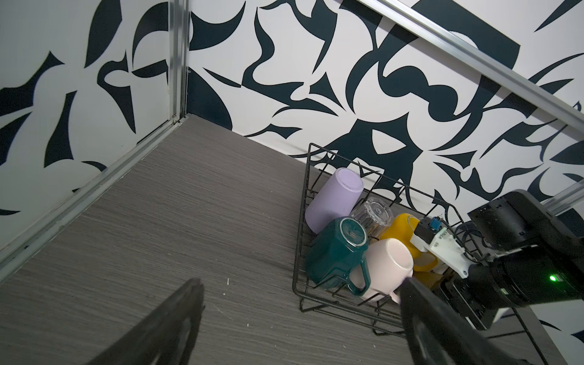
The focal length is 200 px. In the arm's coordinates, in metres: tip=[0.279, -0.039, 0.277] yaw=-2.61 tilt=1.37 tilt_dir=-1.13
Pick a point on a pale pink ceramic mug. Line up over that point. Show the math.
Pale pink ceramic mug: at (390, 261)
Where the gripper would land: below the picture
Offset right in the picture ≈ 0.218 m
Offset up in the picture ≈ 0.127 m
Picture right, in the arm's axes = (cos(yaw), sin(yaw)) = (cos(-2.61), sin(-2.61)) = (-0.862, -0.507)
Picture up, in the arm's axes = (-sin(yaw), cos(yaw)) = (0.507, -0.862)
Move = offset right · picture right + offset up · picture up = 0.218 · (-0.862, -0.507) + 0.127 · (0.507, -0.862) = (-0.124, -0.220) m
Goal = tip + move = (0.279, -0.039) + (-0.124, -0.220) = (0.155, -0.259) m
Distance to move = √((-0.124)² + (-0.220)²) = 0.253 m
Already lined up (within 0.02 m)? 0.253 ≥ 0.02, so no
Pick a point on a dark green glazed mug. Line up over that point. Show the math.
Dark green glazed mug: at (339, 246)
Where the gripper would land: below the picture
Offset right in the picture ≈ 0.125 m
Offset up in the picture ≈ 0.131 m
Picture right, in the arm's axes = (cos(yaw), sin(yaw)) = (cos(-2.61), sin(-2.61)) = (-0.862, -0.507)
Picture up, in the arm's axes = (-sin(yaw), cos(yaw)) = (0.507, -0.862)
Move = offset right · picture right + offset up · picture up = 0.125 · (-0.862, -0.507) + 0.131 · (0.507, -0.862) = (-0.041, -0.176) m
Goal = tip + move = (0.279, -0.039) + (-0.041, -0.176) = (0.238, -0.215) m
Distance to move = √((-0.041)² + (-0.176)²) = 0.181 m
Already lined up (within 0.02 m)? 0.181 ≥ 0.02, so no
